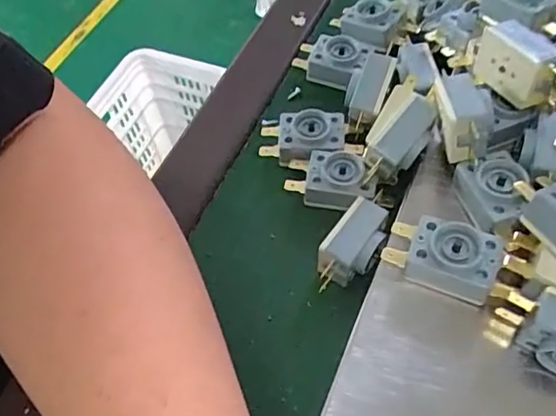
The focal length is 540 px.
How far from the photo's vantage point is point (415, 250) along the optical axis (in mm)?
234

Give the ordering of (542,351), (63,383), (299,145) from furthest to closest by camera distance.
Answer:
1. (299,145)
2. (542,351)
3. (63,383)

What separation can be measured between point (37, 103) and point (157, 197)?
2.66 inches

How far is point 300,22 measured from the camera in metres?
0.382

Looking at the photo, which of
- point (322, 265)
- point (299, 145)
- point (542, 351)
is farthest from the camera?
point (299, 145)

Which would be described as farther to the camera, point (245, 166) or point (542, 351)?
point (245, 166)

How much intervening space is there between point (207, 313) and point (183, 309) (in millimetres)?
12

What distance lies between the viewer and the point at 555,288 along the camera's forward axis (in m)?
0.212

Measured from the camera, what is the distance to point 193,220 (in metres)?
0.300

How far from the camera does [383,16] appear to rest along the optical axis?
34.7 centimetres

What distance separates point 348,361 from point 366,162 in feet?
0.339

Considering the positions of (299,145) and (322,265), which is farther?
(299,145)

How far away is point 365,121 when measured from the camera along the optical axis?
1.014ft

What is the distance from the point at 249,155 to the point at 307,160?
0.125ft

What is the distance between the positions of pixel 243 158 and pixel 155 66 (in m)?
0.852

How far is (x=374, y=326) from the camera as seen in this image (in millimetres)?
236

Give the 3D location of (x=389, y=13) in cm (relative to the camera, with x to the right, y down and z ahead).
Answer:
(7.2, -12.5, 34.6)

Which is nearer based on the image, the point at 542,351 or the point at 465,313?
the point at 542,351

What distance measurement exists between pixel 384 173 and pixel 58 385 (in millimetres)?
175

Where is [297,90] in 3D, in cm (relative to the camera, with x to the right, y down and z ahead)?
(1.2, -7.5, 34.0)

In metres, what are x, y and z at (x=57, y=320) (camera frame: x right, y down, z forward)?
(-0.080, 0.041, 0.196)

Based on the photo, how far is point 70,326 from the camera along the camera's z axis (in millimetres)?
192

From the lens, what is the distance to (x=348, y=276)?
0.260 m
